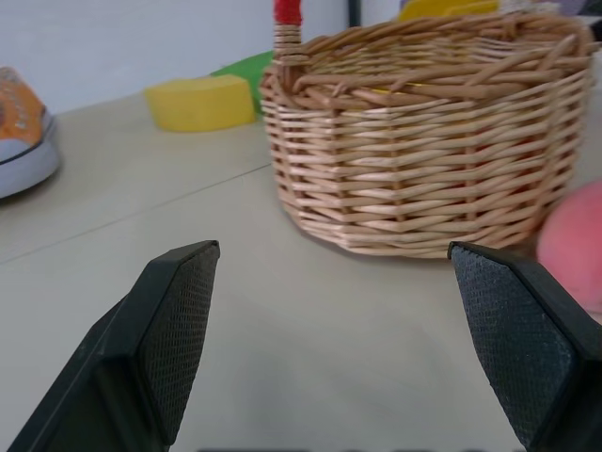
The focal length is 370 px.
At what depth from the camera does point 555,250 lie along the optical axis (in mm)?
176

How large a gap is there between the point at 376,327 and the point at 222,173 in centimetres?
21.8

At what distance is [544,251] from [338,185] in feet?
0.353

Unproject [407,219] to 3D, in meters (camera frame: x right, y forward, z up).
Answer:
(0.057, 0.199, 0.004)

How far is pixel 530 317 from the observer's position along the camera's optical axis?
0.224 feet

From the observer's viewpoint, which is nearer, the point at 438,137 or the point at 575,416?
the point at 575,416

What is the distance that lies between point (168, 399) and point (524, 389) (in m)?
0.067

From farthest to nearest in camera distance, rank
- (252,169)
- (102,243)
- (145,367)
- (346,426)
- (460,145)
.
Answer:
(252,169) → (102,243) → (460,145) → (346,426) → (145,367)

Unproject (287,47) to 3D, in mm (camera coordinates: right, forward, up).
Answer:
(-7, 190, 93)

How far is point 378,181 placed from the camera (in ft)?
0.630

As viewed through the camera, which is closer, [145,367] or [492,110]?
[145,367]

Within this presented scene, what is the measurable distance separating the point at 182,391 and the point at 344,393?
0.097m

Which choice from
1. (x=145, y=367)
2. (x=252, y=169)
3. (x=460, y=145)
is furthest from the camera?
(x=252, y=169)

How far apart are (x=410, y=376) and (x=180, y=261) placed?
0.121m

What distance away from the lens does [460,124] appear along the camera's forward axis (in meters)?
0.168

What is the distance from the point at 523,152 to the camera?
0.177 metres

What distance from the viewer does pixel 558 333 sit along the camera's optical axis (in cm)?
6.2

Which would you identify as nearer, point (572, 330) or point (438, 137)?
point (572, 330)

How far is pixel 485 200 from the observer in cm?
18.5

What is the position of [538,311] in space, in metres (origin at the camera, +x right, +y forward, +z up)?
(0.043, 0.066, -0.015)

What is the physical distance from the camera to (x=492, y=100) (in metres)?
0.165

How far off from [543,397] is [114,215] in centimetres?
31.5

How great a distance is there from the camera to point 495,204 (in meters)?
0.190
